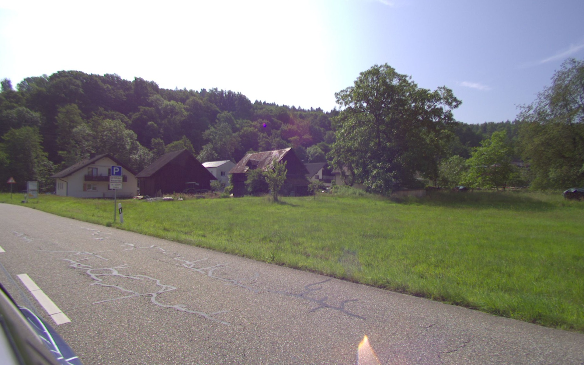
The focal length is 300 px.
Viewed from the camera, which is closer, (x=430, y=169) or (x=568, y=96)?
(x=430, y=169)

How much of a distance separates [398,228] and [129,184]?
2207 inches

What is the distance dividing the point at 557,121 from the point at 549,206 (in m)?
12.3

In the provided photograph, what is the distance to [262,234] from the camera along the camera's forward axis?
1222cm

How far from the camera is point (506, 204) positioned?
26915 millimetres

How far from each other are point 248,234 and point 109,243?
485 centimetres

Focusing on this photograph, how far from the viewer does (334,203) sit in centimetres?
3224

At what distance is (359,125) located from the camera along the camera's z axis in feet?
126

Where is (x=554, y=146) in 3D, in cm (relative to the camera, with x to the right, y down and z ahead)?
(3405, -438, 3863)

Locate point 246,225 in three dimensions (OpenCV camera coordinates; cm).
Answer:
(-206, 212, 1517)

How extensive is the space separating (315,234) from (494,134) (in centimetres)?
3552

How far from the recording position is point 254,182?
146ft

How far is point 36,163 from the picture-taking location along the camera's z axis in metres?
79.6

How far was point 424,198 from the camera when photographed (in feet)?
104

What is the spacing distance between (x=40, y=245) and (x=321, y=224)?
1077cm

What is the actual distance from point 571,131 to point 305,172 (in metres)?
32.8

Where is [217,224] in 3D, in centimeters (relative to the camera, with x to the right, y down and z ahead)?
(-365, 217, 1574)

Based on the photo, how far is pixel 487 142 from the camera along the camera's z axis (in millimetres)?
38307

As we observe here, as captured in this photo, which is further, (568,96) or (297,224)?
(568,96)

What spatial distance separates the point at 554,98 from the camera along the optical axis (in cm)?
3368

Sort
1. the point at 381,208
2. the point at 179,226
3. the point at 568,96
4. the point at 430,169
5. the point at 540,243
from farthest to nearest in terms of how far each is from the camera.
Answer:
the point at 568,96 > the point at 430,169 > the point at 381,208 > the point at 179,226 > the point at 540,243

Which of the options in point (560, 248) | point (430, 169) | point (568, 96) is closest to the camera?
point (560, 248)

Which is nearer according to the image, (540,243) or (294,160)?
(540,243)
